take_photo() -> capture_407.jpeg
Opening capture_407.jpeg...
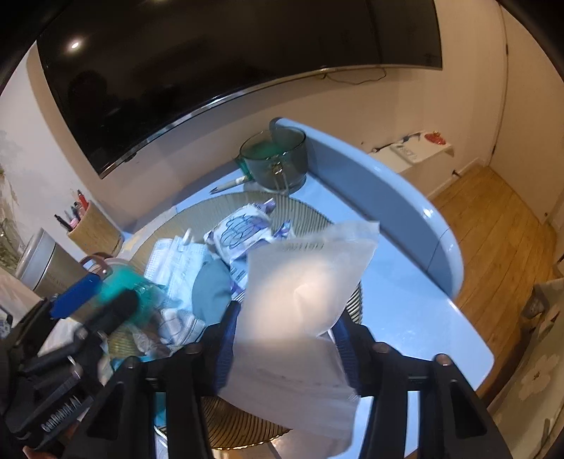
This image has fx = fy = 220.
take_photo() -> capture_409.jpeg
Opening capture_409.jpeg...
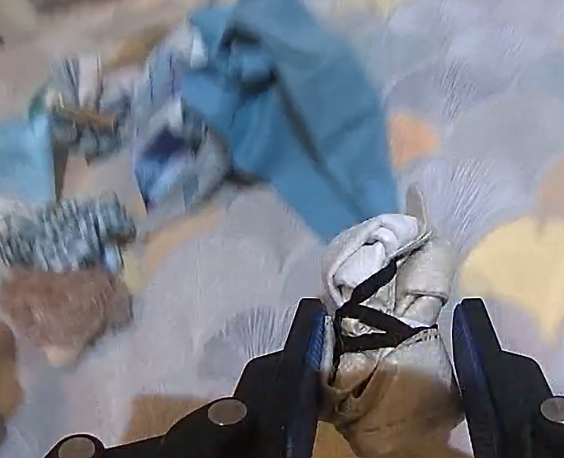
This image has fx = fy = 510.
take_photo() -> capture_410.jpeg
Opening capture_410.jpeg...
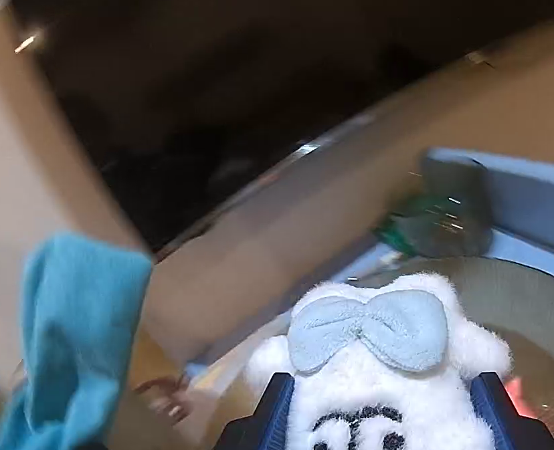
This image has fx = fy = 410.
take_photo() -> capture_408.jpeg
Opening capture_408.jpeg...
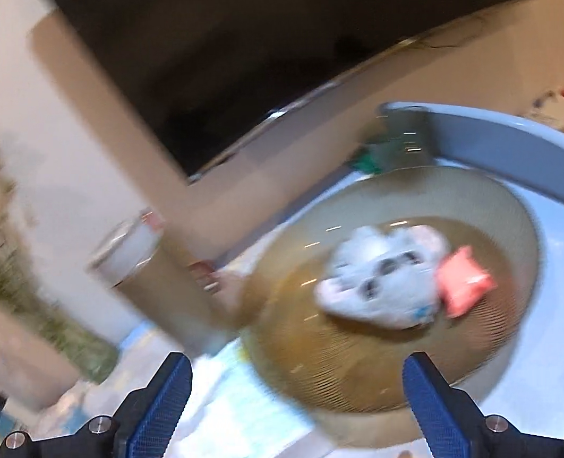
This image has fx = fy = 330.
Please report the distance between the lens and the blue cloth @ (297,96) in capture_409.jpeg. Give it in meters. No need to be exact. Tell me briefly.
The camera is 0.19 m from the blue cloth @ (297,96) in capture_409.jpeg.
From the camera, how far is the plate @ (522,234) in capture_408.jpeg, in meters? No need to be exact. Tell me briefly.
Its depth is about 0.21 m.
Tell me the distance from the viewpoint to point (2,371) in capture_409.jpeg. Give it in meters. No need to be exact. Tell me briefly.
The camera is 0.22 m from point (2,371) in capture_409.jpeg.
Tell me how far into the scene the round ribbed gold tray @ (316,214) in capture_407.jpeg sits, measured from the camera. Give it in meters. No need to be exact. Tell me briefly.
Close to 0.23 m.
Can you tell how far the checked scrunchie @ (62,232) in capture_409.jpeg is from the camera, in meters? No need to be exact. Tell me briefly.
About 0.20 m.
